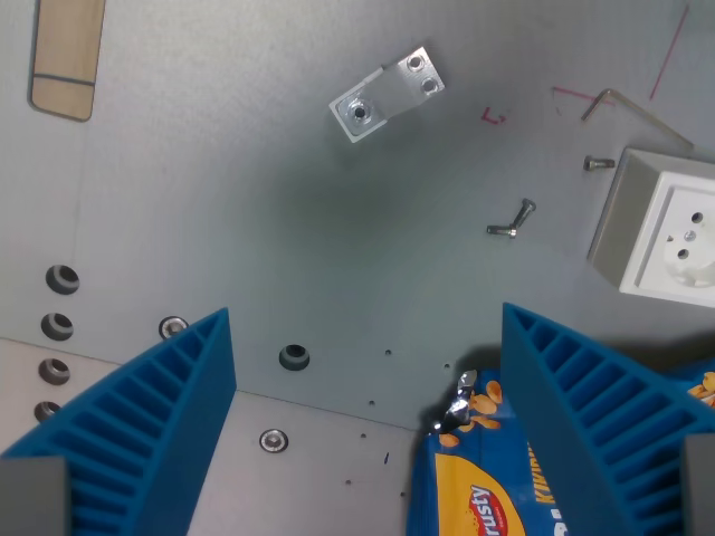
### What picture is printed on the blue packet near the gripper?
It has pictures of nuts that look like peanuts or almonds.

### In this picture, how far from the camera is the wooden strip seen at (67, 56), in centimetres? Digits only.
29.8

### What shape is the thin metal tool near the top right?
It is a thin rod bent into an L shape.

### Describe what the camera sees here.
The camera looks down on a grey metal surface with a few holes in it, between two blue ribbed gripper fingers. A small metal bracket, some screws, a bent hex key and a white power socket lie on the surface. A blue snack packet is at the bottom right, and part of a wooden object shows at the top left.

